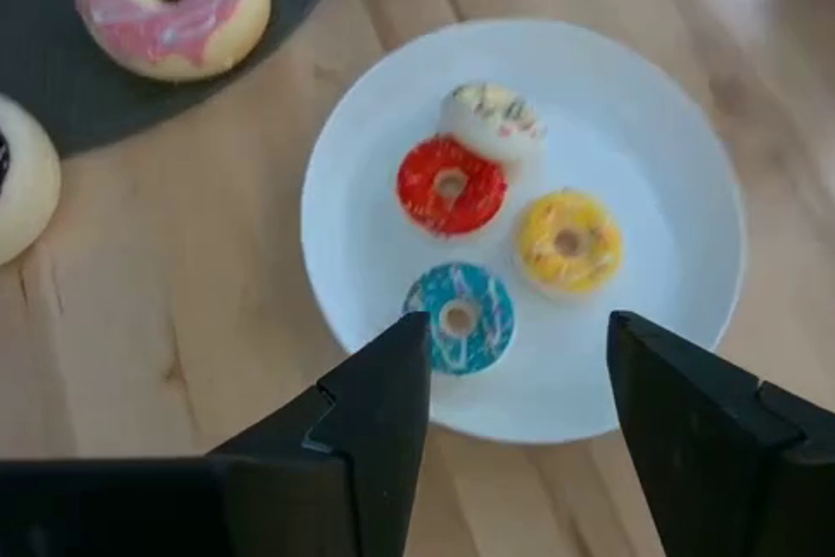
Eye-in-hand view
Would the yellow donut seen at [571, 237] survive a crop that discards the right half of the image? no
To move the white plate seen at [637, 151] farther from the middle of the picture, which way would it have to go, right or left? right
